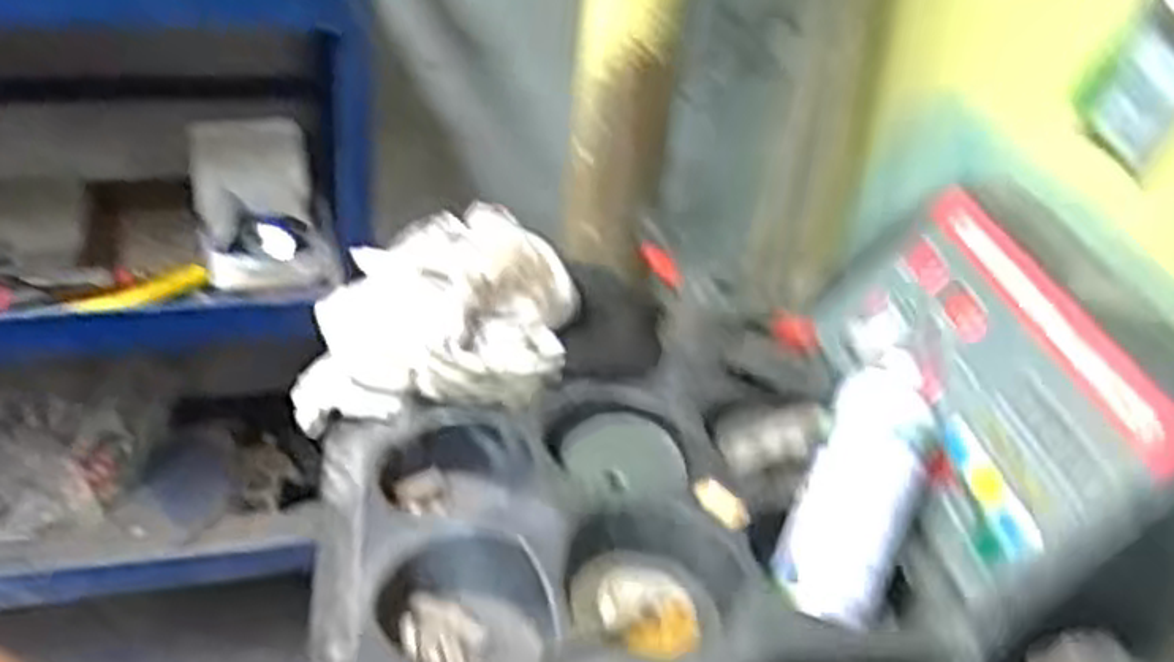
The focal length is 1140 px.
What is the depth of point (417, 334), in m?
0.83
